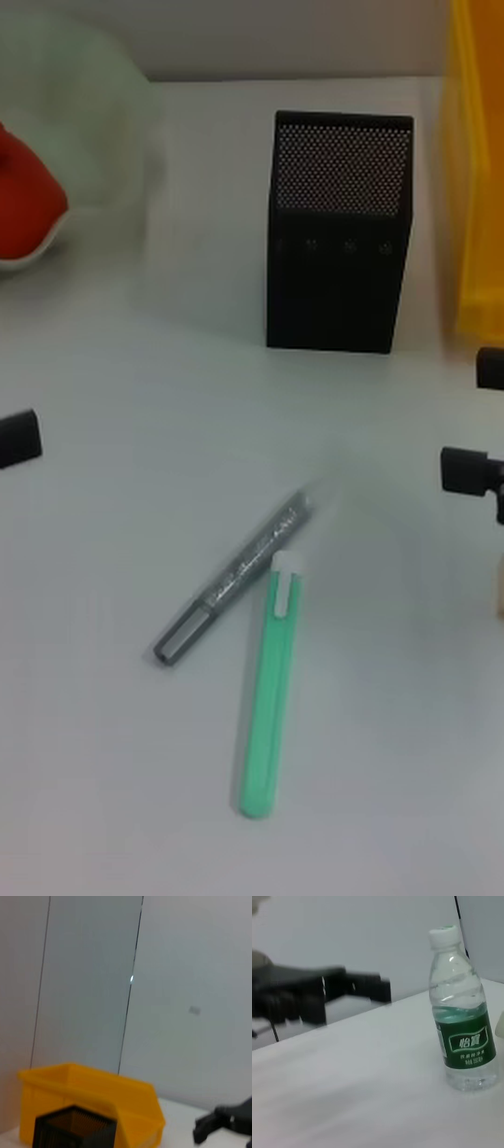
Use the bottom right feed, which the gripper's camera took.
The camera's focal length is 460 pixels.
How wide is the upright bottle at pixel (x=466, y=1019), for grasping purposes (cm)? Use a full sentence. -> The real-world width of the upright bottle at pixel (x=466, y=1019) is close to 5.8 centimetres.
How much length does the upright bottle at pixel (x=466, y=1019) have (cm)? Use a full sentence. -> The longest side of the upright bottle at pixel (x=466, y=1019) is approximately 17.7 centimetres.
